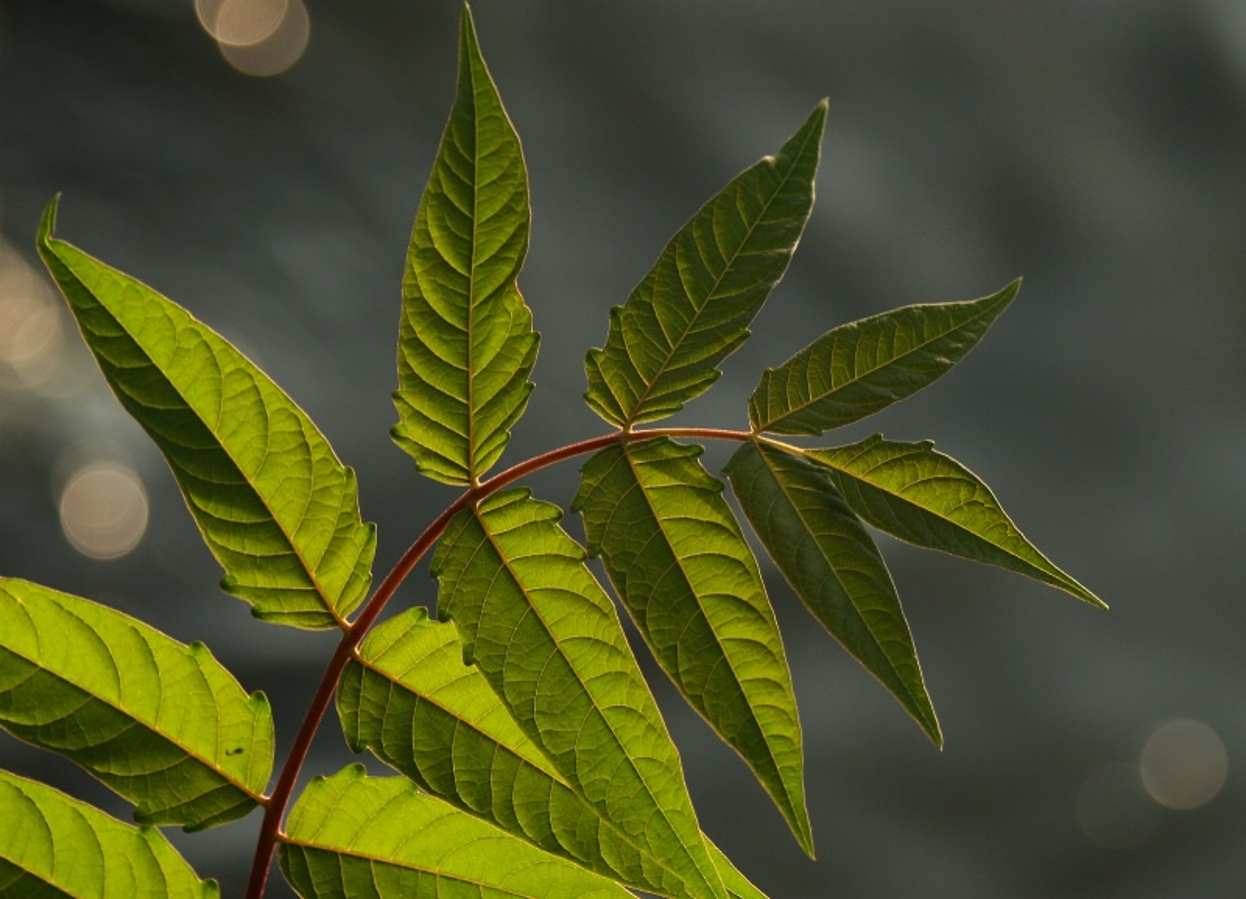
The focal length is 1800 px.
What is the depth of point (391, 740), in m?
0.309
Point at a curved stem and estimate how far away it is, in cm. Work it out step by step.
Location: (387, 595)
Edges: (246, 895), (667, 427)
Apparent size = sqrt((667 - 246)**2 + (895 - 427)**2) = 629 px
Actual size ~ 10.7 cm
Distance = focal length * actual size / apparent size = 1800 * 10.7 / 629 = 30.6 cm
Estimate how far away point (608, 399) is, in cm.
31.8
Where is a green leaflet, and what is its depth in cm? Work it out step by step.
Location: (226, 446)
Edges: (45, 212), (354, 608)
Apparent size = sqrt((354 - 45)**2 + (608 - 212)**2) = 502 px
Actual size ~ 8.4 cm
Distance = focal length * actual size / apparent size = 1800 * 8.4 / 502 = 30.1 cm
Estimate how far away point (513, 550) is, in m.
0.305
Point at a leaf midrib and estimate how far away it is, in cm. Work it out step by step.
Location: (221, 443)
Edges: (50, 237), (343, 624)
Apparent size = sqrt((343 - 50)**2 + (624 - 237)**2) = 485 px
Actual size ~ 8.4 cm
Distance = focal length * actual size / apparent size = 1800 * 8.4 / 485 = 31.2 cm
